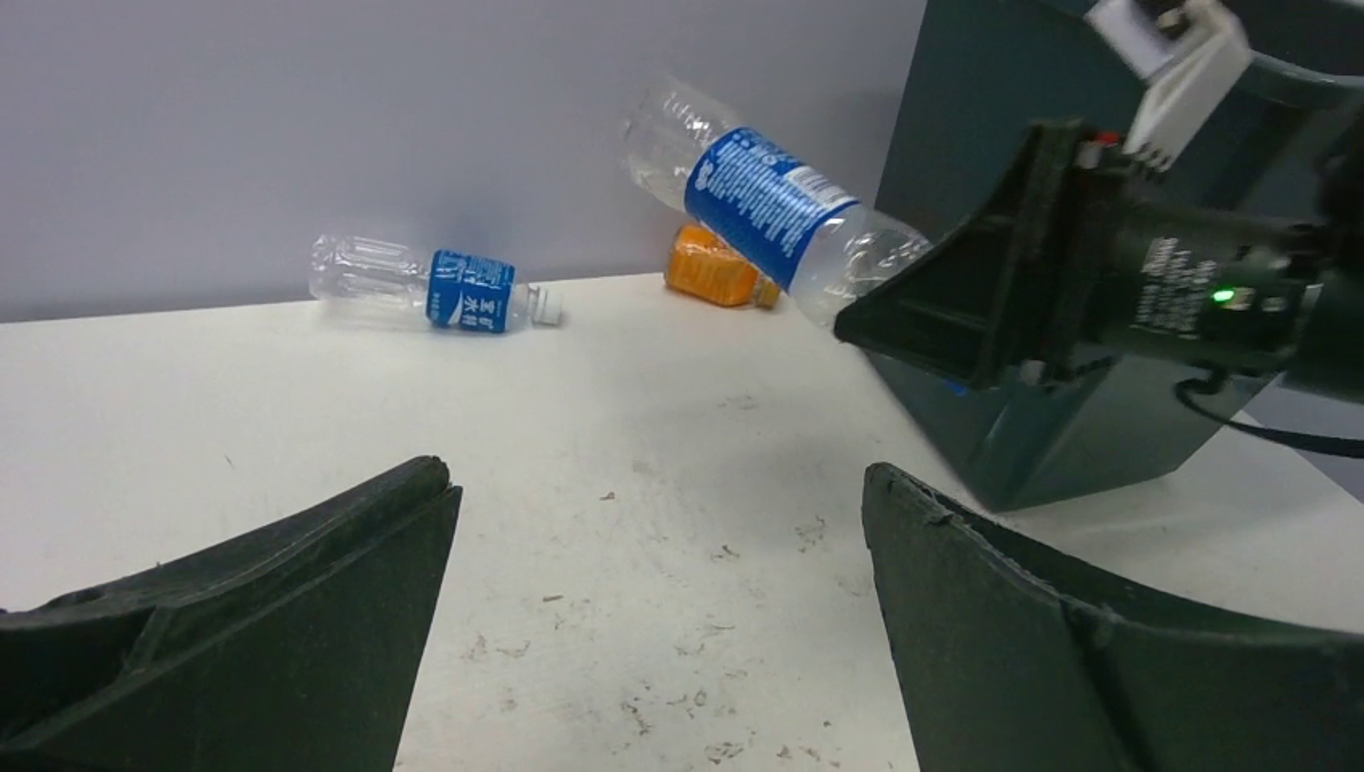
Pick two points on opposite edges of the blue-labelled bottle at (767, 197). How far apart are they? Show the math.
Real size ≈ 5.2 cm
Edges: (735, 247), (793, 158)
Apparent size = sqrt((793 - 735)^2 + (247 - 158)^2) = 106 px
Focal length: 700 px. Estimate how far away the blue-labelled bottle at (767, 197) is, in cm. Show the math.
Distance from the camera = focal length * real size / apparent size = 700 * 5.2 / 106 = 34.3 cm
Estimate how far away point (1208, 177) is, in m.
0.343
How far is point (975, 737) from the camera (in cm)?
9.0
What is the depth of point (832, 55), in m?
0.643
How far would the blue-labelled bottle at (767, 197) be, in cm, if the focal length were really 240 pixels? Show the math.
Distance from the camera = focal length * real size / apparent size = 240 * 5.2 / 106 = 11.8 cm
